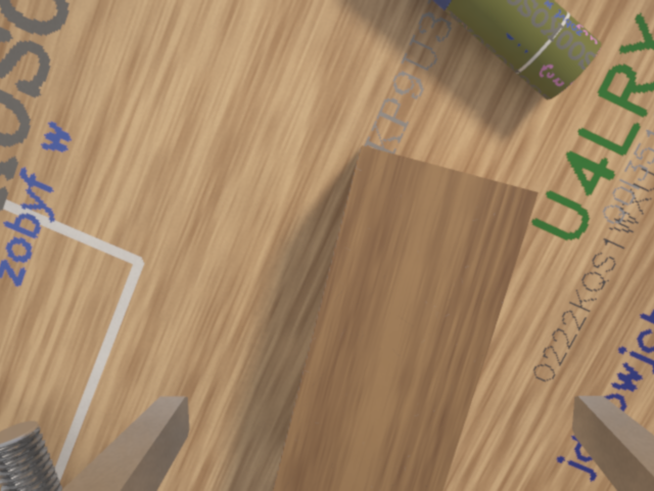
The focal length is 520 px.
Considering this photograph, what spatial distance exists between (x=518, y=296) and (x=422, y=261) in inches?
2.32

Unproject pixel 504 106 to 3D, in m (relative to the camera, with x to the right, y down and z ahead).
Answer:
(0.057, -0.045, 0.165)

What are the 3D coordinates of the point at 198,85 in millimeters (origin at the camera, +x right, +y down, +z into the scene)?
(-41, -51, 169)

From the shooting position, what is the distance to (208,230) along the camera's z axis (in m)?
0.177

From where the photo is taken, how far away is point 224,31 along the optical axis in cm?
16.6

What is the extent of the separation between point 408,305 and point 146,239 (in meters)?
0.094

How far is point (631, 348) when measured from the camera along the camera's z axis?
0.176 meters

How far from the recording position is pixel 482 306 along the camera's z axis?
136 mm

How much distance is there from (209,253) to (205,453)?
0.244ft

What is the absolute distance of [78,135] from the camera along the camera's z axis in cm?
17.4

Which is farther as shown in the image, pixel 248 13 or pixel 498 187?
pixel 248 13

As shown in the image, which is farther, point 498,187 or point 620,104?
point 620,104

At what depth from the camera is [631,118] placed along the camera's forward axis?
0.534 ft

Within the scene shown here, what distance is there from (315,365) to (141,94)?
0.338 ft

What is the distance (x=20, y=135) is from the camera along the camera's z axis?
0.175 meters

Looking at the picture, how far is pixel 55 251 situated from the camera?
0.594 ft

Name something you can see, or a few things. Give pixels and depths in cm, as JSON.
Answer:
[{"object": "block", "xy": [403, 326], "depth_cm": 13.8}]

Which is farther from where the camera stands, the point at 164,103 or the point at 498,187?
the point at 164,103
